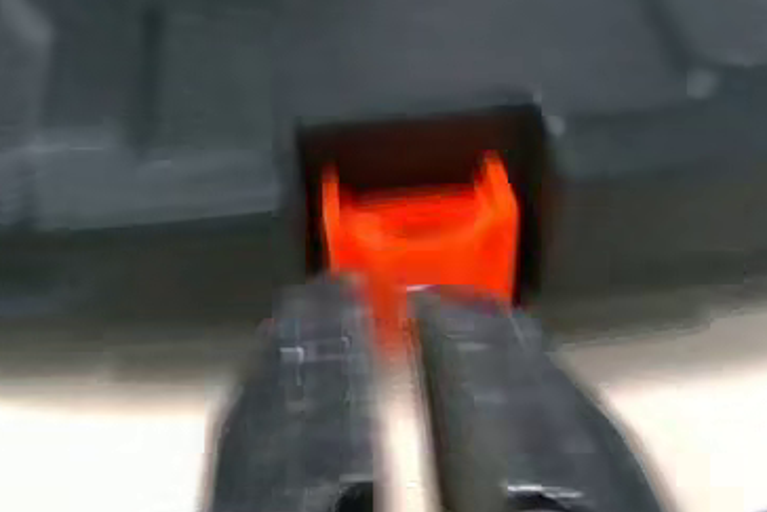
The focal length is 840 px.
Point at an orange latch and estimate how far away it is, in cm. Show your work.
Pixel: (449, 232)
Edges: (327, 256), (516, 239)
Span in pixels = √((516 − 327)² + (256 − 239)²) = 190 px
True span ≈ 2.9 cm
Distance from the camera = focal length × true span / span in pixels = 840 × 2.9 / 190 = 12.8 cm
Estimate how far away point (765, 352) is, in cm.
15.6
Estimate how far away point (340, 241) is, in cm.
12.3
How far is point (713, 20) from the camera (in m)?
0.127
